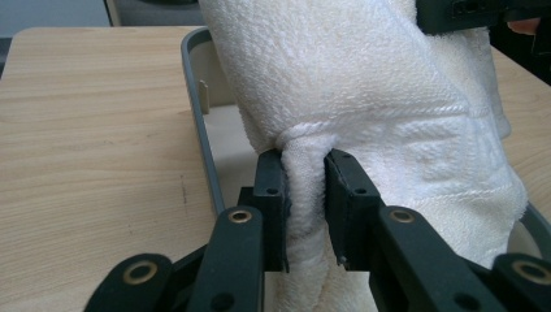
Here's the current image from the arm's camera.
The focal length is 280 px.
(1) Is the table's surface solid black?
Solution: No, the table has a light wood-grain surface.
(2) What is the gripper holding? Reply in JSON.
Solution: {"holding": "white towel"}
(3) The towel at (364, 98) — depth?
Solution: 11 centimeters
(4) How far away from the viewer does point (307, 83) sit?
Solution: 10 centimeters
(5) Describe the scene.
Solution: A black two-fingered gripper pinches a white terry towel over a light-coloured bin with a grey rim. The bin sits on a light wood-grain table. Part of another black device is visible at the top right, by the towel.
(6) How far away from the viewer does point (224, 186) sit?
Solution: 25 centimeters
